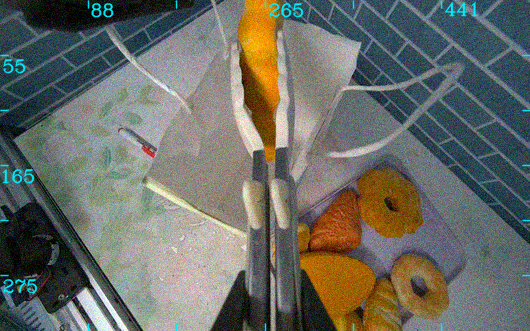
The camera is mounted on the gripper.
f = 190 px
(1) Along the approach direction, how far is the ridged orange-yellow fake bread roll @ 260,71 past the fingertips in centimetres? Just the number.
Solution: 8.9
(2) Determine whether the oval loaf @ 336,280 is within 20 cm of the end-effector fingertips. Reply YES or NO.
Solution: NO
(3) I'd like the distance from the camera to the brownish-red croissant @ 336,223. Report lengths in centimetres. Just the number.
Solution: 37.2
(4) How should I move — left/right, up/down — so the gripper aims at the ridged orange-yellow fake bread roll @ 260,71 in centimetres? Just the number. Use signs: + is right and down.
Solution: (-0.5, -8.8)
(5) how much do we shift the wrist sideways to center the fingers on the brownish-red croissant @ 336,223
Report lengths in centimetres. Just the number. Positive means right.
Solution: +13.6
